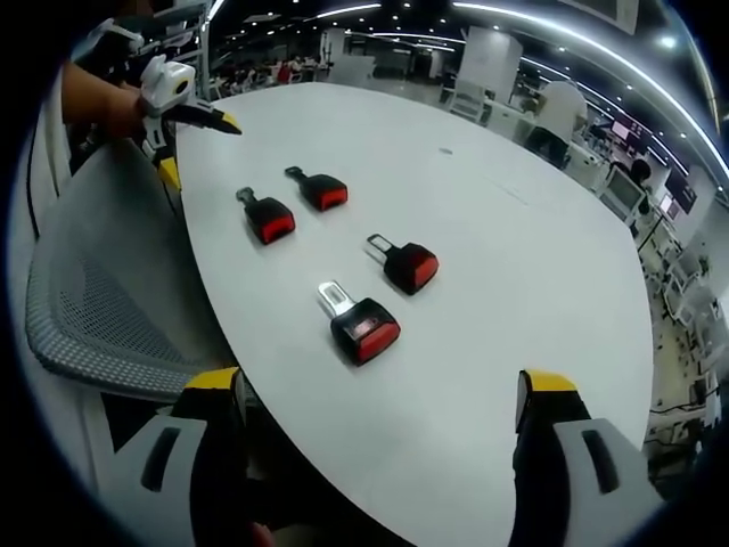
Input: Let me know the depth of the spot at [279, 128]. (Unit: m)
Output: 0.576m
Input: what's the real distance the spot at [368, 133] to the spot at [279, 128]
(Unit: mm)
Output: 263mm
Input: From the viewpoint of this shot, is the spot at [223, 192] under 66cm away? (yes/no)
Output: yes
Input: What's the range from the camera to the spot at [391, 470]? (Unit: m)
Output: 0.146m
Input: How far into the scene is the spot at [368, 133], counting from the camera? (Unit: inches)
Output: 23.2in
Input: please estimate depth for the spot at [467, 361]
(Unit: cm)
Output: 22.1cm
